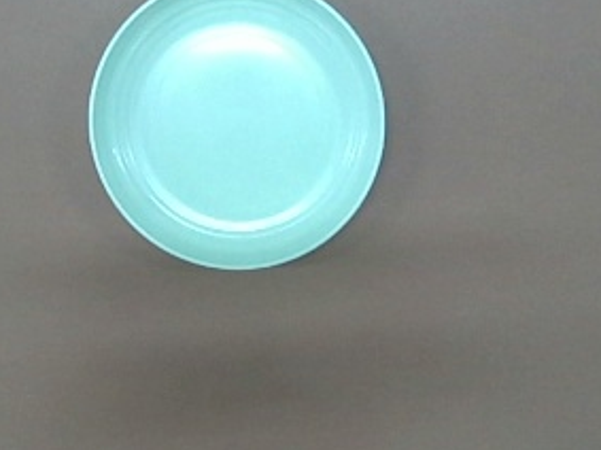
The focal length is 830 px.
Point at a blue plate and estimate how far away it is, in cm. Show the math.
Position in the image: (236, 107)
Edges: (90, 120), (383, 120)
Size in the image = 383 - 90 = 293 px
Physical size ≈ 19.5 cm
Depth = focal length * physical size / size in the image = 830 * 19.5 / 293 = 55.2 cm
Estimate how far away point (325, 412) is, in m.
0.61
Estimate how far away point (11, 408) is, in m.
0.61
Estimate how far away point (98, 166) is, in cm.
55.0
